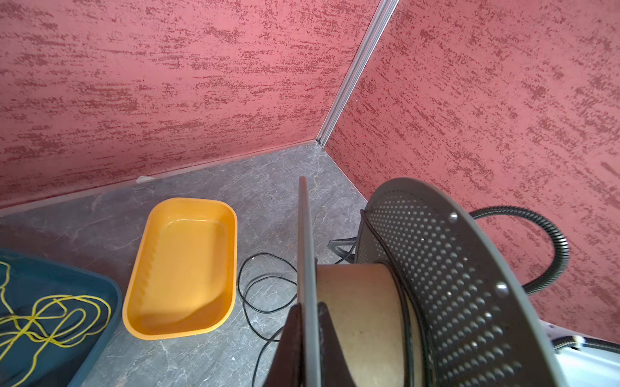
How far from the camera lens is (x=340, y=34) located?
1.970 ft

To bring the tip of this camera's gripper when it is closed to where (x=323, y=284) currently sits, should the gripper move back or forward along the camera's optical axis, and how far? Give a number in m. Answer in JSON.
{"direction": "forward", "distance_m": 0.032}

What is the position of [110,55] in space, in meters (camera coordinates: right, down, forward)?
(-0.311, -0.201, 0.343)

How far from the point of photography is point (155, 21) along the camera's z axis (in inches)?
13.54

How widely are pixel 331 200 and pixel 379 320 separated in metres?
0.615

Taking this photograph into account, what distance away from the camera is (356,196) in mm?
780

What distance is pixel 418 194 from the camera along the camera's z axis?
11.8cm

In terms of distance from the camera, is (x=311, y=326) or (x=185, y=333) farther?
(x=185, y=333)

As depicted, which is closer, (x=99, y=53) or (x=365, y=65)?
(x=99, y=53)

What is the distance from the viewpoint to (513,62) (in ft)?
1.558

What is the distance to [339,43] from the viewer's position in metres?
0.622

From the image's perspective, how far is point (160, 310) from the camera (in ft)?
1.293

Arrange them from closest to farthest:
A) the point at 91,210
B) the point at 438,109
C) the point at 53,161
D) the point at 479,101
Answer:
1. the point at 53,161
2. the point at 91,210
3. the point at 479,101
4. the point at 438,109

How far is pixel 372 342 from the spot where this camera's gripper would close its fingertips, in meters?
0.037

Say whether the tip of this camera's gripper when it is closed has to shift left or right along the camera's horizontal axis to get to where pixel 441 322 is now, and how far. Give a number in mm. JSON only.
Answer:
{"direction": "right", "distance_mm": 61}

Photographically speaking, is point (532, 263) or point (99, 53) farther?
point (532, 263)

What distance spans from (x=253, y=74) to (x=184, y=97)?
16.4 cm

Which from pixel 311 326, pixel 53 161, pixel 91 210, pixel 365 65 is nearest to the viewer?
pixel 311 326

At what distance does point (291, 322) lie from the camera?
80 millimetres

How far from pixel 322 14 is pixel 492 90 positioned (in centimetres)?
43.4

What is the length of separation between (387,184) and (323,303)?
91 mm

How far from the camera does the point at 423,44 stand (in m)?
0.585

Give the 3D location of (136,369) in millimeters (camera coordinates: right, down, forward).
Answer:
(-270, 263, 344)

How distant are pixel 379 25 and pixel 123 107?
677 mm

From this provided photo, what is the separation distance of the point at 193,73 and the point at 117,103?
14.4 cm

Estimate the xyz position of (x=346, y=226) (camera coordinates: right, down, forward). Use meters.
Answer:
(0.122, 0.100, 0.680)

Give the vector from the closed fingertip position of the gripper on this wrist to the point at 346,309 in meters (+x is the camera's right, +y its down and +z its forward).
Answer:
(0.021, 0.006, 0.019)
